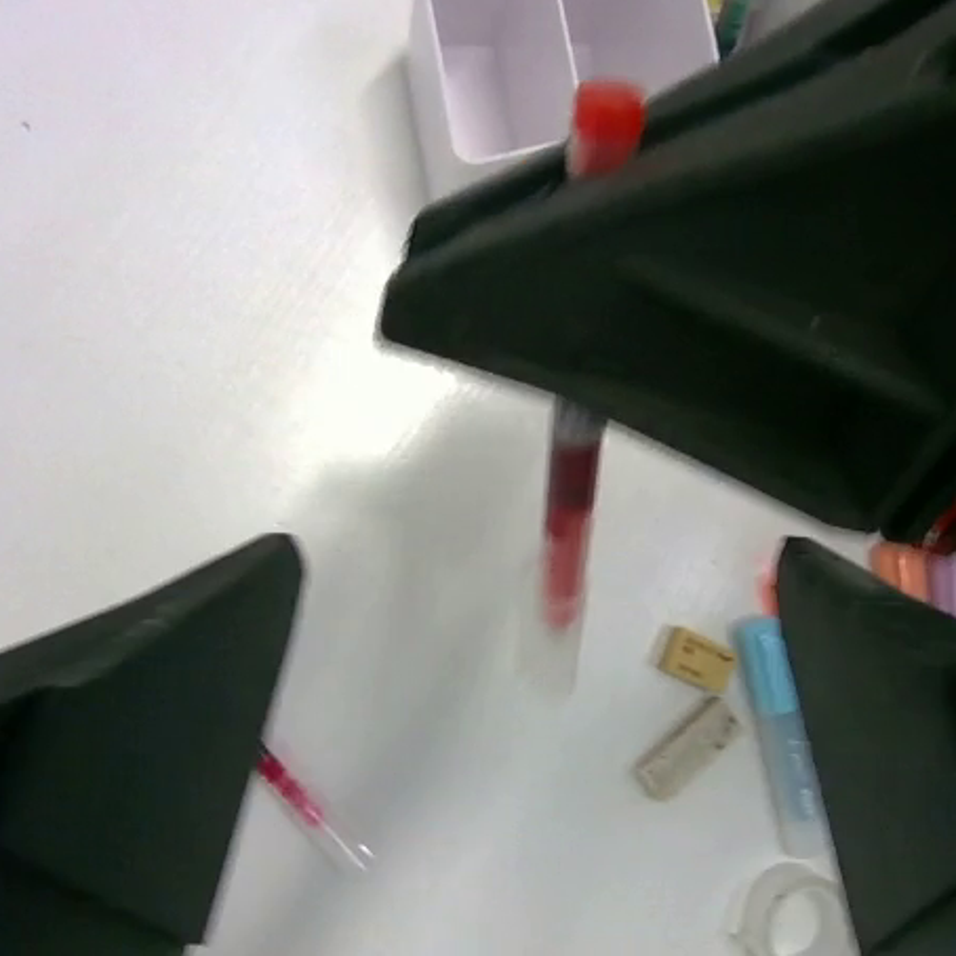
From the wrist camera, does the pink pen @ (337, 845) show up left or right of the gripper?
left
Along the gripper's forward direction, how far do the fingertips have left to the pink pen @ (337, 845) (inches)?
0.5 in
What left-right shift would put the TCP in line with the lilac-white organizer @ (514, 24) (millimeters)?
17 mm to the left
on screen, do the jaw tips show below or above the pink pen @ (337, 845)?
above
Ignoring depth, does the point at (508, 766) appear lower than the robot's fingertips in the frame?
yes
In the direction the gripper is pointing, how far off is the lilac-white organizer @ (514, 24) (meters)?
0.299 m
